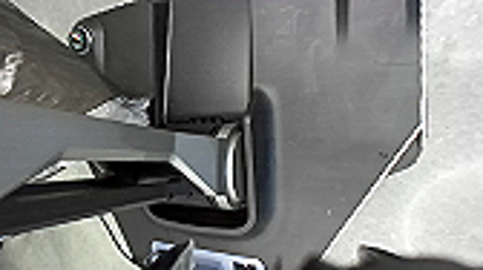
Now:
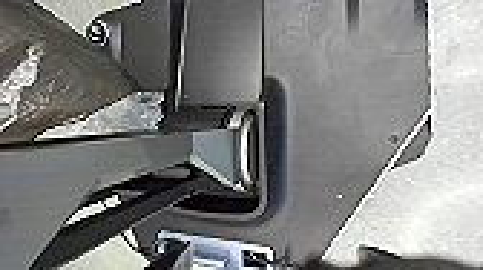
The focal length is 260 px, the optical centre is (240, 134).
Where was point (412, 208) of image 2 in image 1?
[405, 207]
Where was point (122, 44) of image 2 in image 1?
[105, 52]
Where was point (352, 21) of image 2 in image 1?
[341, 31]
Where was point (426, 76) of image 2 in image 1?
[417, 91]
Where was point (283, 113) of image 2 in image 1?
[271, 127]
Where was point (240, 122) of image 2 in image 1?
[226, 139]
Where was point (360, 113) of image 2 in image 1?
[350, 127]
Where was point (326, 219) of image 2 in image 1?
[315, 234]
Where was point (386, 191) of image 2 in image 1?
[381, 191]
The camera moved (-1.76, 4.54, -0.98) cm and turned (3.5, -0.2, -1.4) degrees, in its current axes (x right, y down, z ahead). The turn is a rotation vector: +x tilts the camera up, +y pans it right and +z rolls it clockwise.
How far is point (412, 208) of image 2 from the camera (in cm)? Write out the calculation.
In image 1: (405, 207)
Lens distortion: small
With the camera's turn undone = (405, 207) rotated by (-3.5, 0.2, 1.4) degrees = (408, 229)
Shift in y = 229 - 208 = 21 px
Pixels from centre = 229 - 134 = 95 px
Depth = (focal length · move down - pixels from centre · move ahead) / shift = (260 · 4.54 - 95 · (-0.98)) / 21 = (1180.4 - (-93.1)) / 21 = 1273.5 / 21 = 60.6 cm
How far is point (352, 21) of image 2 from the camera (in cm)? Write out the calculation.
In image 1: (341, 31)
Lens distortion: small
With the camera's turn undone = (341, 31) rotated by (-3.5, 0.2, 1.4) degrees = (342, 51)
Shift in y = 51 - 21 = 30 px
Pixels from centre = 51 - 134 = -83 px
Depth = (focal length · move down - pixels from centre · move ahead) / shift = (260 · 4.54 - (-83) · (-0.98)) / 30 = (1180.4 - 81.34) / 30 = 1099.06 / 30 = 36.6 cm
